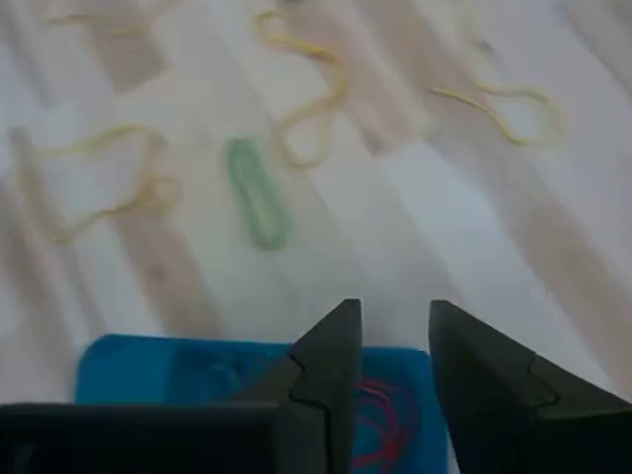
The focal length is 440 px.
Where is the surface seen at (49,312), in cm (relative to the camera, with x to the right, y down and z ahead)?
(-18.2, 5.2, 31.8)

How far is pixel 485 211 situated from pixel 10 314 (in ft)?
1.08

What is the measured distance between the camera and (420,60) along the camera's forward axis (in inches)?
11.44

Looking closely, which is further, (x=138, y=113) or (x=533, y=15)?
(x=138, y=113)

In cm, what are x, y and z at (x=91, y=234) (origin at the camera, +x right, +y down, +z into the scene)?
(-15.6, -0.1, 32.1)

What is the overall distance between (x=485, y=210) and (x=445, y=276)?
0.05 m

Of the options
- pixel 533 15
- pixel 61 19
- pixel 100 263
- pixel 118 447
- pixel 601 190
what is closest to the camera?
pixel 118 447

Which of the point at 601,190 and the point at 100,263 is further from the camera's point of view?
the point at 100,263

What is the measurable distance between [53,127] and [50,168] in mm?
32

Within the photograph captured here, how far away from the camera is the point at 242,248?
295mm

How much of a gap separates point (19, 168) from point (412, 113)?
0.949 feet

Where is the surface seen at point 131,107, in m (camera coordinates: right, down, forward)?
(-0.133, -0.094, 0.333)

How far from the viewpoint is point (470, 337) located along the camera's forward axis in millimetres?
80

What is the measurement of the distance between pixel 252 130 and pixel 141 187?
0.288 feet

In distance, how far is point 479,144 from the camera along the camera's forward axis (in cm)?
27.2

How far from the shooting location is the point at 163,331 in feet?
0.97

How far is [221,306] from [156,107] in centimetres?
15.3

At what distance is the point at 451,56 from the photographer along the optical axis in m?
0.29

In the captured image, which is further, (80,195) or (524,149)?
(80,195)

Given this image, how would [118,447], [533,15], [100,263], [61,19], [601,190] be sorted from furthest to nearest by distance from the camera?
[61,19]
[100,263]
[533,15]
[601,190]
[118,447]

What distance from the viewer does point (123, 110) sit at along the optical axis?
1.094ft

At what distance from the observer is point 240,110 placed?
313 millimetres

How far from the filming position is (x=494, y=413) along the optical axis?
0.07 m
